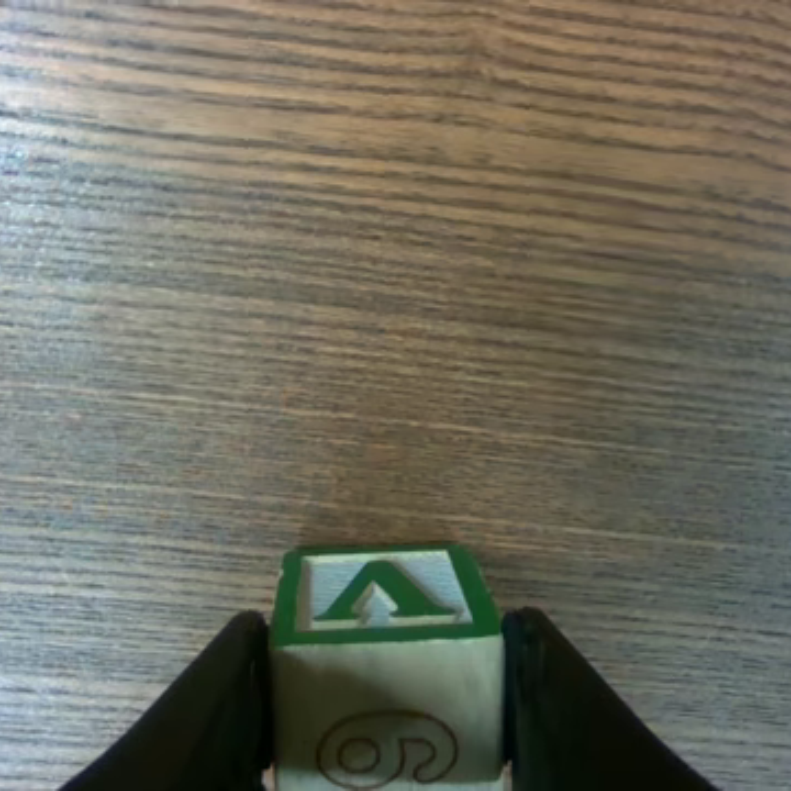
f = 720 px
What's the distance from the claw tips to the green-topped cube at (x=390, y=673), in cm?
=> 0.9
